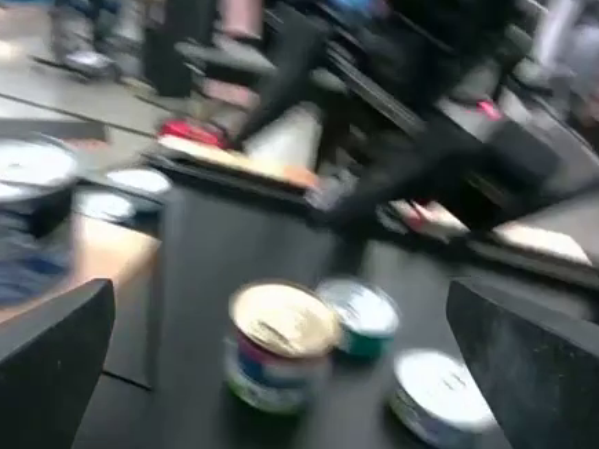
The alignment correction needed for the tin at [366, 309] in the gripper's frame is five inches to the right and seven inches down.
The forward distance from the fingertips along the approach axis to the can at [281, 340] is eight inches.
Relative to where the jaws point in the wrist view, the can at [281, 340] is six inches down.
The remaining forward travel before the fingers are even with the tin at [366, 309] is twelve inches.
